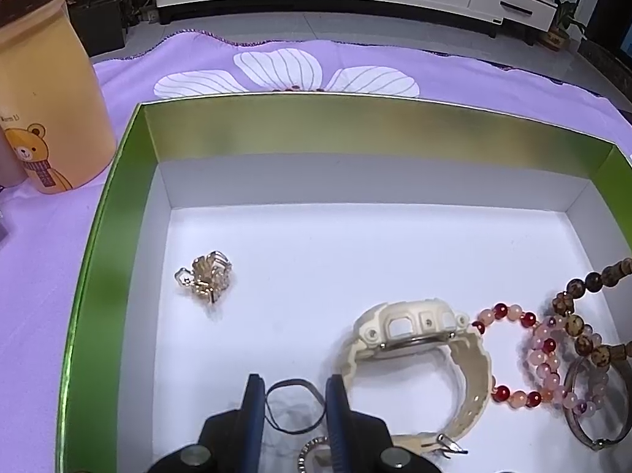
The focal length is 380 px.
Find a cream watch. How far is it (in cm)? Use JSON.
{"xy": [400, 328], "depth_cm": 13.3}
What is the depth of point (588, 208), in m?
0.195
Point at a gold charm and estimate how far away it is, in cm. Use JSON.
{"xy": [209, 275], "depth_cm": 16.5}
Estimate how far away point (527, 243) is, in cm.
20.3
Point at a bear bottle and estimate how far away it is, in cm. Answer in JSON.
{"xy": [46, 93], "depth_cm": 15.4}
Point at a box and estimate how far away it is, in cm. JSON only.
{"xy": [328, 217], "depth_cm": 20.1}
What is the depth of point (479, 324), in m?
0.172
